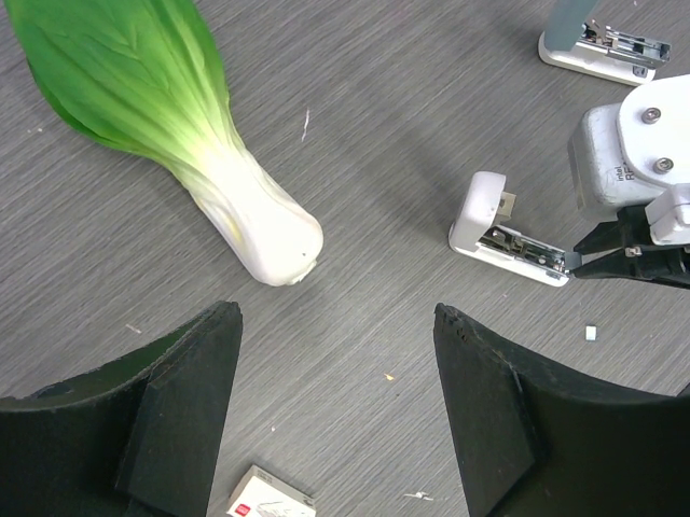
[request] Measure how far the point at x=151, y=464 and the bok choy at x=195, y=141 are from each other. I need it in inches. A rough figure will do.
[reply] Around 8in
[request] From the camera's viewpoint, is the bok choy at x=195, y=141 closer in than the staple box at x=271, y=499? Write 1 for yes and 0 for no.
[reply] 1
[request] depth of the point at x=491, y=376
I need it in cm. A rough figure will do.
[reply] Around 9cm
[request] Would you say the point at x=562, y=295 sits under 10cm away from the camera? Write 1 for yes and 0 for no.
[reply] 0
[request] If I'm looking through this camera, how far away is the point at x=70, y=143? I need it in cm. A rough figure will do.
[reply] Around 28cm
